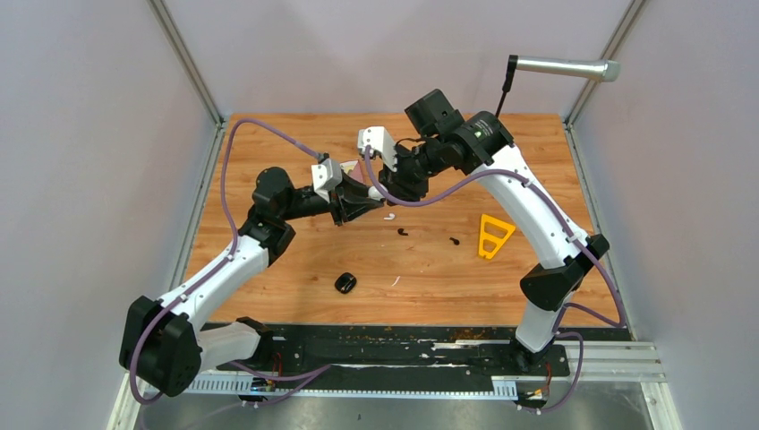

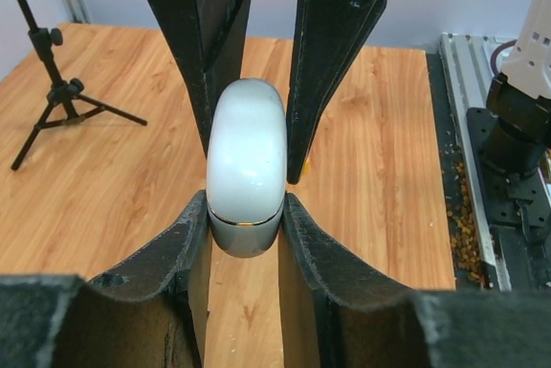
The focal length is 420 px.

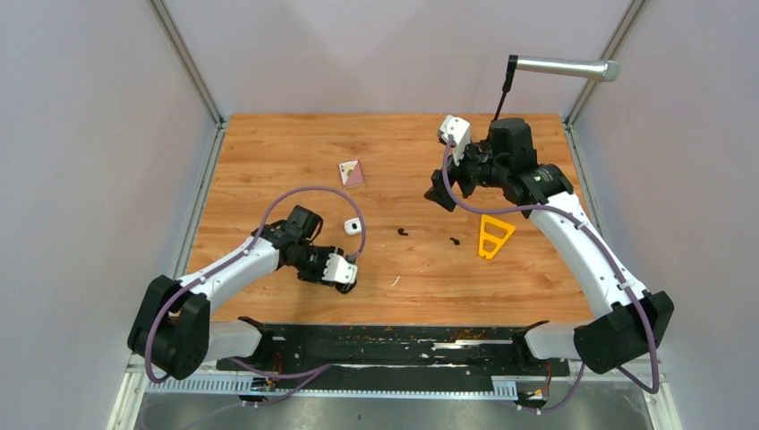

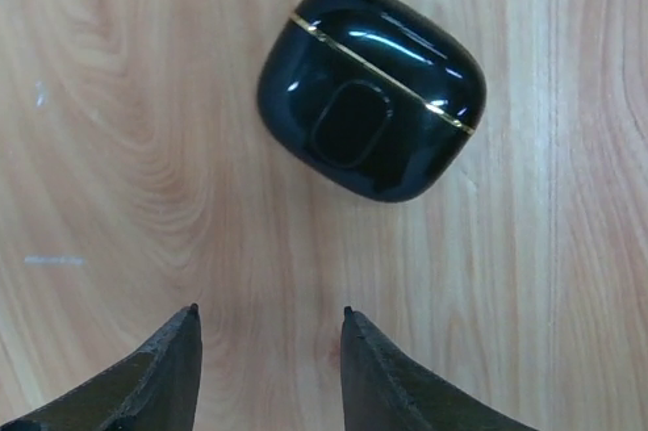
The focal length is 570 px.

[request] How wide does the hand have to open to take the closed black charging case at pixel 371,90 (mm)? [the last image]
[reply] 51 mm
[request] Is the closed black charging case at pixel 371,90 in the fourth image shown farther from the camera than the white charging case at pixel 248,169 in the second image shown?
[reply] yes
